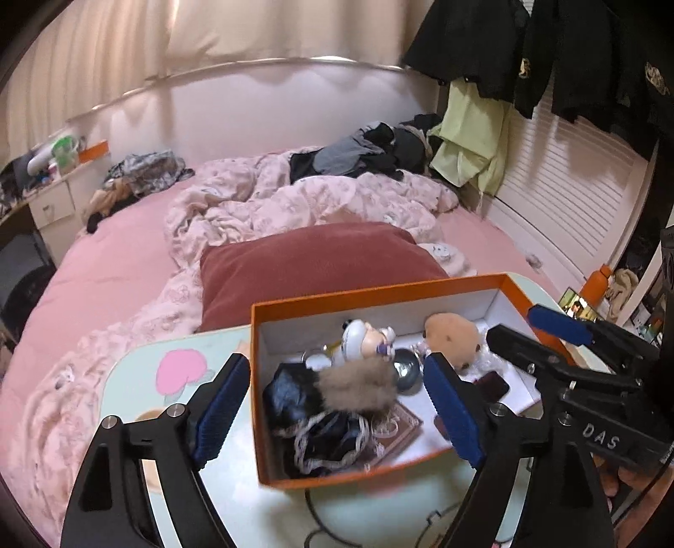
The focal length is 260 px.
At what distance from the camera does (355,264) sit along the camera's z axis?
300mm

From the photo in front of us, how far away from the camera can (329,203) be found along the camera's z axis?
0.576m

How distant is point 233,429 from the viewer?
0.546ft

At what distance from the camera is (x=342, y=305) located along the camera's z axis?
19.4 centimetres

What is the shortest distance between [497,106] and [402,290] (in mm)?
971

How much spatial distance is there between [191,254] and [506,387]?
543 mm

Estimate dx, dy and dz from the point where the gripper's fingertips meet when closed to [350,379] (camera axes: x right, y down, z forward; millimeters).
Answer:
(8, 17, 9)

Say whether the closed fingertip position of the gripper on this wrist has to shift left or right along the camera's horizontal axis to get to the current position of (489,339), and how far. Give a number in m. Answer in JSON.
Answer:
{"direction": "right", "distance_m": 0.088}

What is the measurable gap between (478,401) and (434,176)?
45.60 inches

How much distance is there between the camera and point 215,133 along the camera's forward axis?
0.996 m

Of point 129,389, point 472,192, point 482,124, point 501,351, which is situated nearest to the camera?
point 501,351

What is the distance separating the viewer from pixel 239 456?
151 mm

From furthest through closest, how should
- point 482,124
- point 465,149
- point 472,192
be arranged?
point 472,192 > point 465,149 > point 482,124

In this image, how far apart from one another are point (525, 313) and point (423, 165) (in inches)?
40.27

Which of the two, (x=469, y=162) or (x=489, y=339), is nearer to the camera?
(x=489, y=339)

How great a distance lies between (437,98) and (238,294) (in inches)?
57.05

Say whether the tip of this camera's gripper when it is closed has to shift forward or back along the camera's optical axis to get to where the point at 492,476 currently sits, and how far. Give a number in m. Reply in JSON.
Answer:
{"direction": "back", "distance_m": 0.088}

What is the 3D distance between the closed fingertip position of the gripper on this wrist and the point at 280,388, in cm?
5.0

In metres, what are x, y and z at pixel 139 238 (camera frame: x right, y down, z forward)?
(-0.666, -0.165, 0.684)

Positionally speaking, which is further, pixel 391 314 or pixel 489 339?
pixel 391 314

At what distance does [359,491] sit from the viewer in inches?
5.37

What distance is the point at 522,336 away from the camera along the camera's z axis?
0.369 feet

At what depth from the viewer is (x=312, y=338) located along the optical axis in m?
0.208

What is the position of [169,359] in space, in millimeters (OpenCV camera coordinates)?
(-160, 69, 206)

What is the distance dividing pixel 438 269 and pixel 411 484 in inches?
10.82

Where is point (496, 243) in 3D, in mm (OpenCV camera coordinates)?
(563, -154, 785)
